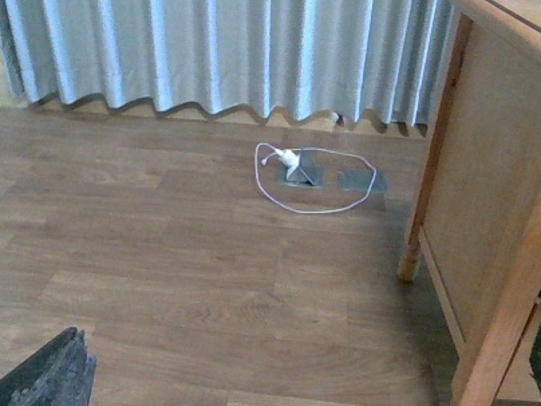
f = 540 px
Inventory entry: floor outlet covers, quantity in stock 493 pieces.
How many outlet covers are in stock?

493 pieces

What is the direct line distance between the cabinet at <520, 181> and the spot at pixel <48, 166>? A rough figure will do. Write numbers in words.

One hundred eleven centimetres

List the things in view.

Curtain, white cable, floor plates, wooden furniture, floor, dark gripper tip

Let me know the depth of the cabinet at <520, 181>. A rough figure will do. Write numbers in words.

Fifty-four centimetres

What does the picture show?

A wood-look floor with a white cable looped over metal floor plates, a pale blue curtain behind and a wooden piece of furniture on the right.

